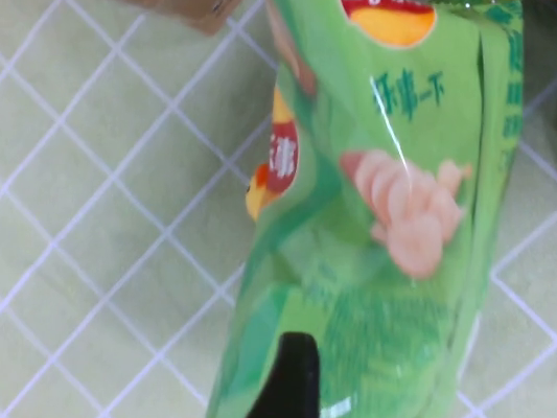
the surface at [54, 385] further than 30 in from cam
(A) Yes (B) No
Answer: B
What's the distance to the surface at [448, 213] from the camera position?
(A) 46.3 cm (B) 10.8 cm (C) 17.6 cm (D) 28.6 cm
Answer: C
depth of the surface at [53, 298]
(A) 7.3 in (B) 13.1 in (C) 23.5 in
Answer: B
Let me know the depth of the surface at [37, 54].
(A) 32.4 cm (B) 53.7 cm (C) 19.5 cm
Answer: A
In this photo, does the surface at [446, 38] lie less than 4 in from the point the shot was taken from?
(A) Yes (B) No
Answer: B
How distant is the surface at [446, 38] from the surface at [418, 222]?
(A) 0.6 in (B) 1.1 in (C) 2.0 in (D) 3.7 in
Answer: C
